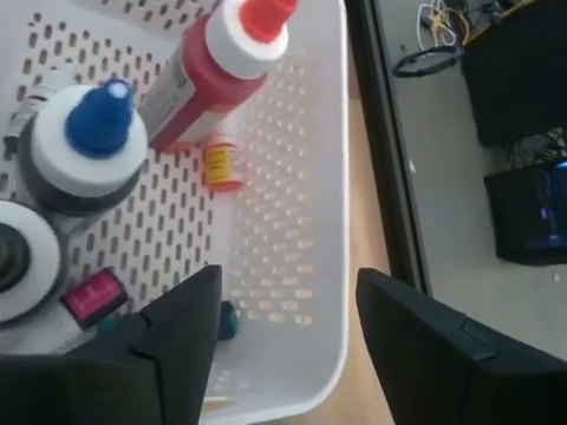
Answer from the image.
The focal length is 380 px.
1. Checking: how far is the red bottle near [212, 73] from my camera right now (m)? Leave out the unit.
0.142
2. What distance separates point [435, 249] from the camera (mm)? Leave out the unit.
1782
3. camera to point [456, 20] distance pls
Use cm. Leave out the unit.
216.5
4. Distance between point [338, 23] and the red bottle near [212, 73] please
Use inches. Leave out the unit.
3.0
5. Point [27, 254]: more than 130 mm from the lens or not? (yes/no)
No.
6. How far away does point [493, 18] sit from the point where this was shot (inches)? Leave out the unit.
82.5
